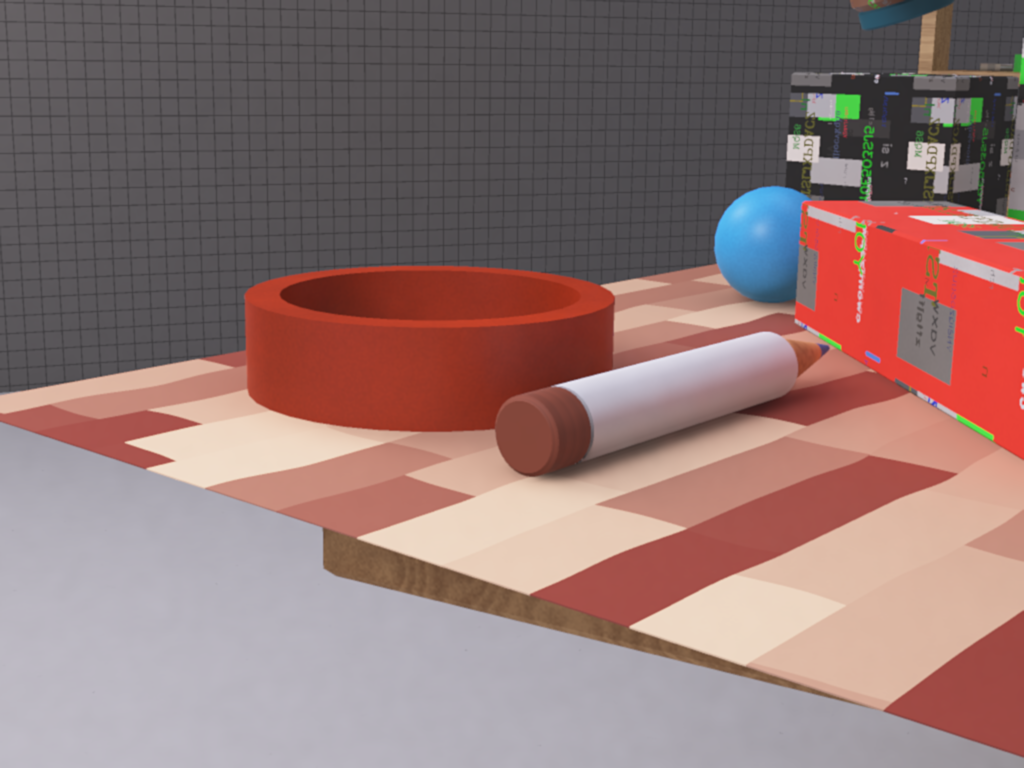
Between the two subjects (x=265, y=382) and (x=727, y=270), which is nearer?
(x=265, y=382)

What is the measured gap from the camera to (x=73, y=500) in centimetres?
227.2

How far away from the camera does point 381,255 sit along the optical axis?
3.20m

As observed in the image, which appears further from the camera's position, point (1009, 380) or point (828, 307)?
point (828, 307)

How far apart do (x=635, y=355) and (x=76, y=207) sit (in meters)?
2.70

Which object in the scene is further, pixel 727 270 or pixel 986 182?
pixel 986 182

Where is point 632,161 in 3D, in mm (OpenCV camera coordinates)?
(281, -519, 3390)

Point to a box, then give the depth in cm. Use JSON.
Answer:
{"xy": [902, 137], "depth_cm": 58.4}

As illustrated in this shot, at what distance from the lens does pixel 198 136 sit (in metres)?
3.00

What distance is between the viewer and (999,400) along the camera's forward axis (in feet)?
1.06

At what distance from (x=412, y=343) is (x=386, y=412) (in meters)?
0.02

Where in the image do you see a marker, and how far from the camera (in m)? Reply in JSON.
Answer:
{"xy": [646, 400], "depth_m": 0.311}

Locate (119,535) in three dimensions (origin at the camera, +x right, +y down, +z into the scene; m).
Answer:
(-0.571, 0.221, 2.115)

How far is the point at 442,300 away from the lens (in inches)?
16.02

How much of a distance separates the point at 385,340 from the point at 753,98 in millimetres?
3282

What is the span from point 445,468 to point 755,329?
182mm

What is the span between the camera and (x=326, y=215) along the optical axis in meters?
3.14

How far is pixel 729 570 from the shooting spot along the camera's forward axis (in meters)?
0.24

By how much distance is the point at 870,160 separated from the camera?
595 millimetres
